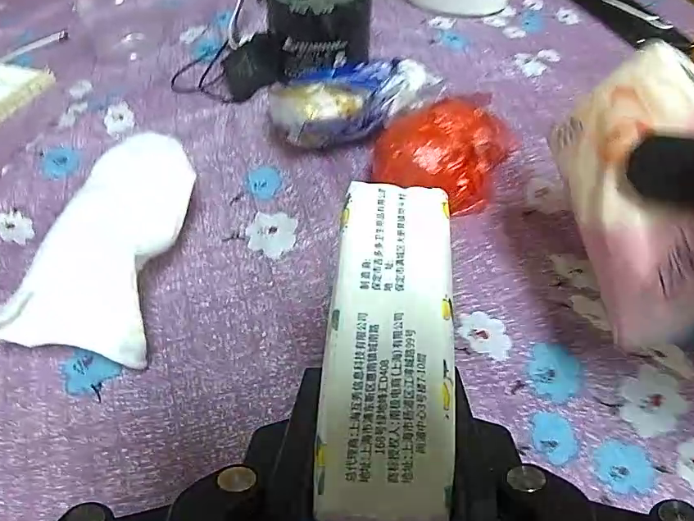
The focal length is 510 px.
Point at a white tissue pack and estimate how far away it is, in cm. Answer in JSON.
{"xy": [392, 354], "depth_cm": 9.3}
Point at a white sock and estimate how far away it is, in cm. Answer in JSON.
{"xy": [100, 239], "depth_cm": 15.5}
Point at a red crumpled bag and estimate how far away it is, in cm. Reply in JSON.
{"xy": [442, 148], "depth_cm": 18.5}
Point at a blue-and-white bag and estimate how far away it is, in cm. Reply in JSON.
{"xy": [338, 102], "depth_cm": 19.8}
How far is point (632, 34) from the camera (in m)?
0.34
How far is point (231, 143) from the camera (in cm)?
22.7
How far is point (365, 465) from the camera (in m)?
0.08
